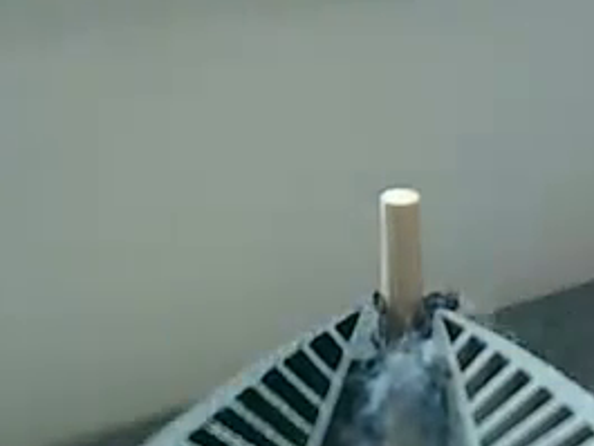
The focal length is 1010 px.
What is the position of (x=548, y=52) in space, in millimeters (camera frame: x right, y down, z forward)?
(133, -91, 524)

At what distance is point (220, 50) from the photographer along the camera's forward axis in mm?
451

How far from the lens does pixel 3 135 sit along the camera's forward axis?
437 millimetres

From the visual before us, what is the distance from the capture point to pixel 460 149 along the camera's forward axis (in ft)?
1.764

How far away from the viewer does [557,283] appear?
62.5cm

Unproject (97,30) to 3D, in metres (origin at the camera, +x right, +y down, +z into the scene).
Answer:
(-0.081, -0.079, 0.424)

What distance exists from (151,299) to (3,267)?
0.073m

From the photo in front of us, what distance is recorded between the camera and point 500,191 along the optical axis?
566mm

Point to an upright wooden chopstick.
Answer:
[402, 265]

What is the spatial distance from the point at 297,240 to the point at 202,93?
0.105m

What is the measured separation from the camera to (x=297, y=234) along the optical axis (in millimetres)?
526

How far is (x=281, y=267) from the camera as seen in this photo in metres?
0.532

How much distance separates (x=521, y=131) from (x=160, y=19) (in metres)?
0.218

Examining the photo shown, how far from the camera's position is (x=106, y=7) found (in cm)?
41.9
